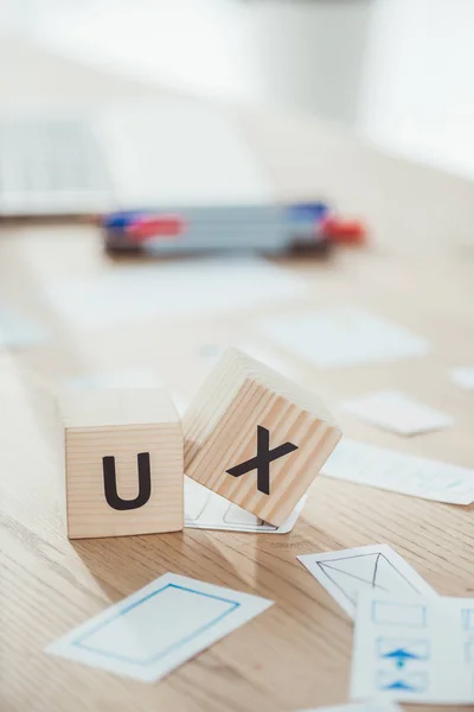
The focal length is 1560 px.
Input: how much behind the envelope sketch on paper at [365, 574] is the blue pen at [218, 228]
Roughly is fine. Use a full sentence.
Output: The distance from the camera to the blue pen at [218, 228] exceeds that to the envelope sketch on paper at [365, 574] by 384 mm.
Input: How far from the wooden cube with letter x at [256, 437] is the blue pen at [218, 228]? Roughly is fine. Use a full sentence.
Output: The straight-line distance between the blue pen at [218, 228] and the wooden cube with letter x at [256, 437] is 387 mm.
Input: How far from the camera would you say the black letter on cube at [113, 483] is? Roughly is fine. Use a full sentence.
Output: Along the camera's viewing axis, the black letter on cube at [113, 483] is 557 mm out.
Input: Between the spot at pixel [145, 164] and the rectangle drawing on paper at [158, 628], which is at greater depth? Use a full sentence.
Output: Of the spot at pixel [145, 164] and the rectangle drawing on paper at [158, 628], the more remote from the camera is the spot at pixel [145, 164].
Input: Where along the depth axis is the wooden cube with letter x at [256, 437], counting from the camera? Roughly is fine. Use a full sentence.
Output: From where the picture was taken, the wooden cube with letter x at [256, 437] is about 559 mm away.
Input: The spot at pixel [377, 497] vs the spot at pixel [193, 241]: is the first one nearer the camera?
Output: yes
